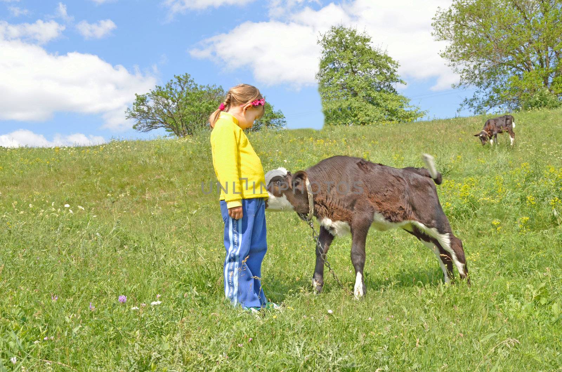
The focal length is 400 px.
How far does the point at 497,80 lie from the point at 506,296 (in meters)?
35.8

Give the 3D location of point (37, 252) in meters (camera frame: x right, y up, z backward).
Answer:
(-2.91, -0.80, -4.74)

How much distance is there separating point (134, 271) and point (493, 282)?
160 inches

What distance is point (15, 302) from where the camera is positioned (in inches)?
122

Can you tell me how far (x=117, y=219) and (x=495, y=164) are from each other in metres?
10.2

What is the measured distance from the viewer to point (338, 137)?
54.7ft

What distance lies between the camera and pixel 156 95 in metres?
45.6

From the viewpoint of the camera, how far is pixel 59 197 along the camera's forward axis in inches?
451

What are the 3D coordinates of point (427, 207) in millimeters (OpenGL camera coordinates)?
(1677, -242, -4523)

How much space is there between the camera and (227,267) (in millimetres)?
3494

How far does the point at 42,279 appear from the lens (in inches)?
153

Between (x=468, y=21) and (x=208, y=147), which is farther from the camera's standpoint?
(x=468, y=21)

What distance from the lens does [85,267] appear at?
432 centimetres

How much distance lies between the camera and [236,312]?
3.21 m

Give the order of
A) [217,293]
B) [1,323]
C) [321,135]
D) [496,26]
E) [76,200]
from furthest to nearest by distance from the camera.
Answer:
[496,26] > [321,135] > [76,200] > [217,293] > [1,323]

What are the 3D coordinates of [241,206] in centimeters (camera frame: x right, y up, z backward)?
(-33, -17, -333)

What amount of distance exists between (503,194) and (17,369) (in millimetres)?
8275

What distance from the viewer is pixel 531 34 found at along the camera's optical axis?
96.9 ft

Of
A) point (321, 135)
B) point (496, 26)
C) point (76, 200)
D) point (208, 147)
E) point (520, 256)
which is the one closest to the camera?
point (520, 256)

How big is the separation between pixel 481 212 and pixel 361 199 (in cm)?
430

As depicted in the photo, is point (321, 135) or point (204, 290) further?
point (321, 135)

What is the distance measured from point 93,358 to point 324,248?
2554 mm

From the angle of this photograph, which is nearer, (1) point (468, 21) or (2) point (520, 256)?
(2) point (520, 256)
